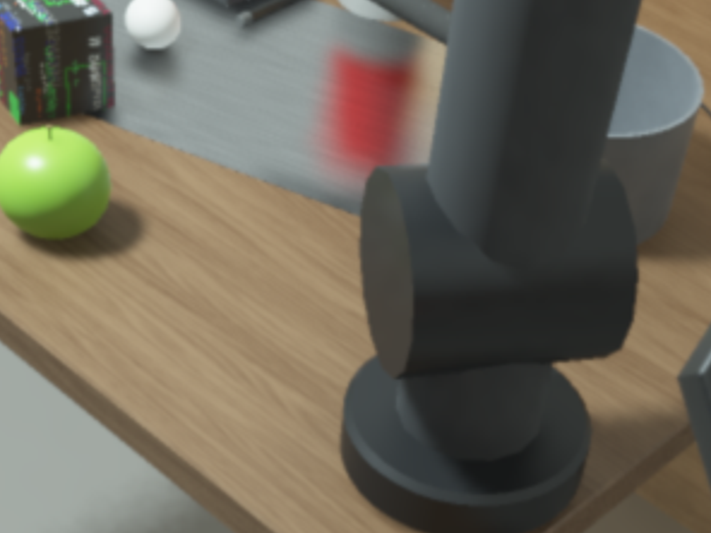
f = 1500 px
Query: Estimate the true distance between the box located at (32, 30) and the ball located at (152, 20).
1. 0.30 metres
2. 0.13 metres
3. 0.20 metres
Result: 2.
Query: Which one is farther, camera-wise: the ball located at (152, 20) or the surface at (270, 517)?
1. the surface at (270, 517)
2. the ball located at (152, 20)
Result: 2.
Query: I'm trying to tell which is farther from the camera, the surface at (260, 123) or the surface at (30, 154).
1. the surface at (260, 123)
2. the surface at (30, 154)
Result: 1.
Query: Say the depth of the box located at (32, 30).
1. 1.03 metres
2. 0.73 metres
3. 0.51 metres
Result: 1.
